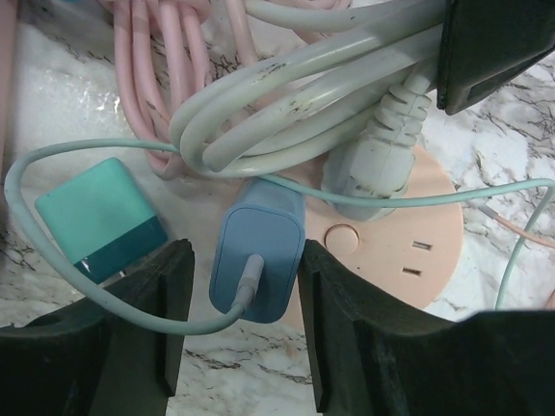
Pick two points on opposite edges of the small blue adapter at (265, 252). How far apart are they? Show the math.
Real span ≈ 2.7 cm
Edge pixels: (218, 239), (299, 262)
Span in the image = √((299 - 218)² + (262 - 239)²) = 84 px
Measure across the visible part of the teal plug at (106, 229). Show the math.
Real span ≈ 4.3 cm
Edge pixels: (75, 177), (128, 264)
Span in the image = √((128 - 75)² + (264 - 177)²) = 102 px
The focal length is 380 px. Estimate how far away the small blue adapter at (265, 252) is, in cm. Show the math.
Depth = focal length × real span / span in the image = 380 × 2.7 / 84 = 12.2 cm
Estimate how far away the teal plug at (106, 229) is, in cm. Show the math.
Depth = focal length × real span / span in the image = 380 × 4.3 / 102 = 16.0 cm
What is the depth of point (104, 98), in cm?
18.5
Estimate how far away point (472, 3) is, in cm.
7.0
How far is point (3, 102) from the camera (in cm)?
16.4
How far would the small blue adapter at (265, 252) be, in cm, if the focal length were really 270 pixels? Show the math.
Depth = focal length × real span / span in the image = 270 × 2.7 / 84 = 8.7 cm
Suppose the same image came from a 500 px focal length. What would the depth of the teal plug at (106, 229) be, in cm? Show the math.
Depth = focal length × real span / span in the image = 500 × 4.3 / 102 = 21.1 cm
